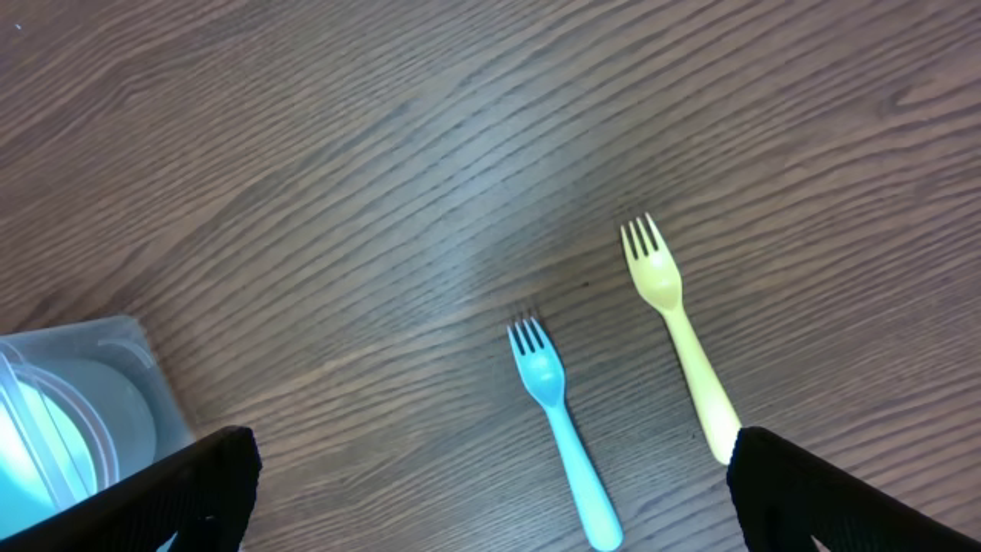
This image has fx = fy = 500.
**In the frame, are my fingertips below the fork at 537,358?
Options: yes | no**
yes

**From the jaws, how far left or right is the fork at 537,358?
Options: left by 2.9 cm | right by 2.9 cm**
right by 2.9 cm

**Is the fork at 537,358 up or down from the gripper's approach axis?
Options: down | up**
down

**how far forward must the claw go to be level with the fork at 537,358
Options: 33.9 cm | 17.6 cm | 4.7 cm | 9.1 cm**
17.6 cm

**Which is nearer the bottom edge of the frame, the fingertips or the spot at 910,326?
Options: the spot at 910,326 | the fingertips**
the fingertips

